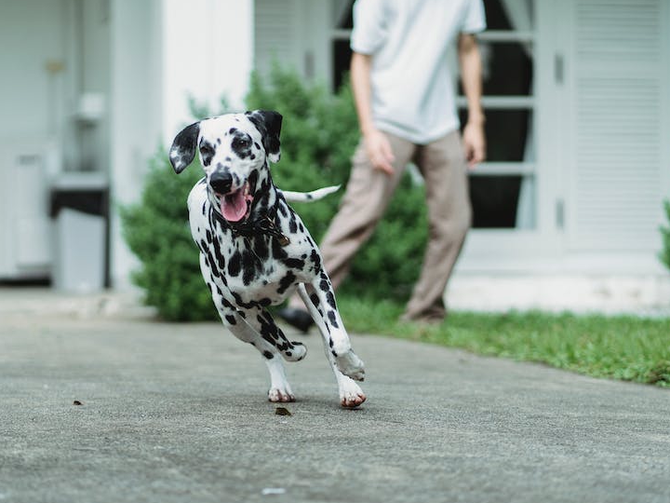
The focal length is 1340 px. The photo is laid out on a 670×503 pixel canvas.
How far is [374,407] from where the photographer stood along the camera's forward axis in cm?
405

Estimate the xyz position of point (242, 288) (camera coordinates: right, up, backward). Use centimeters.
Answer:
(-26, -10, -377)

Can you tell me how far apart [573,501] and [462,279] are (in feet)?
20.2

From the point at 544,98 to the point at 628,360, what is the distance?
4662mm

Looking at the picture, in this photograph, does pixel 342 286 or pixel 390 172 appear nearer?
pixel 390 172

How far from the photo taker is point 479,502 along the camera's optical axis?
104 inches

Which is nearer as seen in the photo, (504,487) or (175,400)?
(504,487)

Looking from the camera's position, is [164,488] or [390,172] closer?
[164,488]

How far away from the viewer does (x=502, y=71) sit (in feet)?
31.7

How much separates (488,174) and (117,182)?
8.84ft

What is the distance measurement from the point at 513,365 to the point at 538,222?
4160 mm

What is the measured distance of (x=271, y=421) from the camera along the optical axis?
370 cm

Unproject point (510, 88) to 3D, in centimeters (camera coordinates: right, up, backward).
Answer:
(125, 116, -966)

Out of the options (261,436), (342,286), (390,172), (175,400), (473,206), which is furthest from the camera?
(473,206)

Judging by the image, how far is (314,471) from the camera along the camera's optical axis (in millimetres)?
2930

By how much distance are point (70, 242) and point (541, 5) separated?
3.81 m

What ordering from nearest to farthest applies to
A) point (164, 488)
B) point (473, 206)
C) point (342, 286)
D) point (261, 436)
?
point (164, 488)
point (261, 436)
point (342, 286)
point (473, 206)

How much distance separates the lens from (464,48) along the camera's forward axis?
6.91 m

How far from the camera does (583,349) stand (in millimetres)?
5594

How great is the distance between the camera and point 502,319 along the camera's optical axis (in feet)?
23.7

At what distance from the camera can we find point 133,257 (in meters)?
9.40

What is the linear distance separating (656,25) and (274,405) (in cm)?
651

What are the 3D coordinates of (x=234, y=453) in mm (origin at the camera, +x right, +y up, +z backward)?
(-239, -478, -3161)
